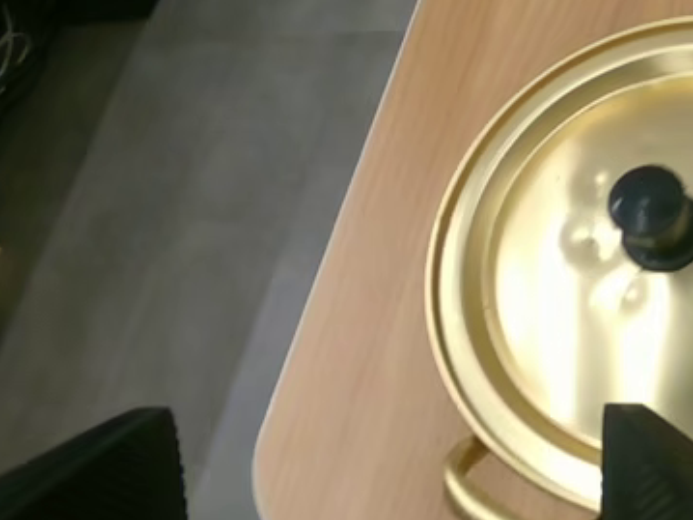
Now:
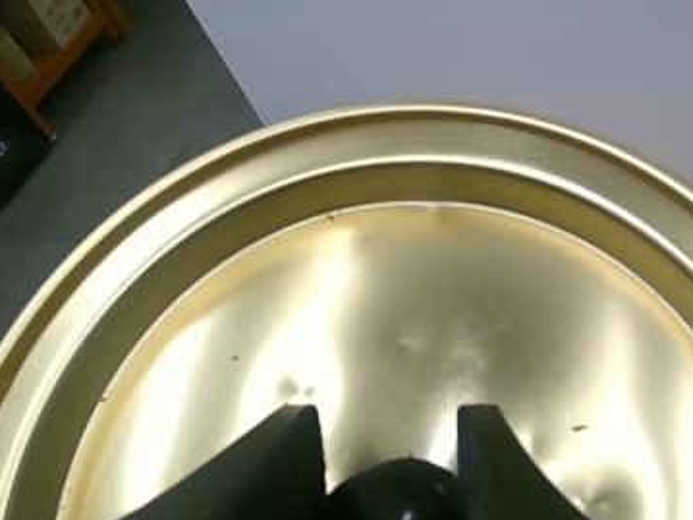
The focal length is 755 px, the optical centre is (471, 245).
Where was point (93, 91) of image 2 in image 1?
out of view
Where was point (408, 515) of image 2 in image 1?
moved
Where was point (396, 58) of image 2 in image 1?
out of view
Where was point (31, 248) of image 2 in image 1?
[181, 52]
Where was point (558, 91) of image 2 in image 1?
out of view
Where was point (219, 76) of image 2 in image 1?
out of view
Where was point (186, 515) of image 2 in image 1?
on the gripper
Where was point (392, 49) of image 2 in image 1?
out of view
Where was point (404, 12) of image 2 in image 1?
out of view
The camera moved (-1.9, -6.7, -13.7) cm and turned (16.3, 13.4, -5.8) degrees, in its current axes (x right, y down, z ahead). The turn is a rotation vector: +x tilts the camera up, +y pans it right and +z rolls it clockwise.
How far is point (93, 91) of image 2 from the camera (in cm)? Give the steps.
Match in image 1: out of view, so can't triangulate
Depth ≈ 221.8 cm
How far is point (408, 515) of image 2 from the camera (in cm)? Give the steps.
Match in image 1: it moved, so can't triangulate
Depth ≈ 11.4 cm
